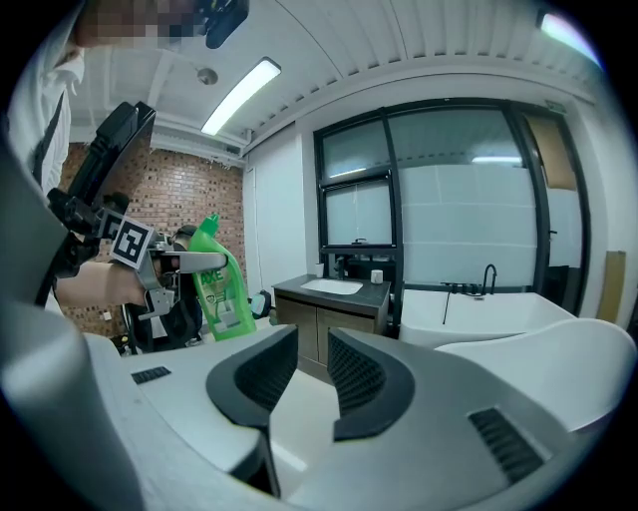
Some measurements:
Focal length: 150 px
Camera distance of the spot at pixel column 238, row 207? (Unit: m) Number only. 2.33
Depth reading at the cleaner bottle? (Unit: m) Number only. 0.23
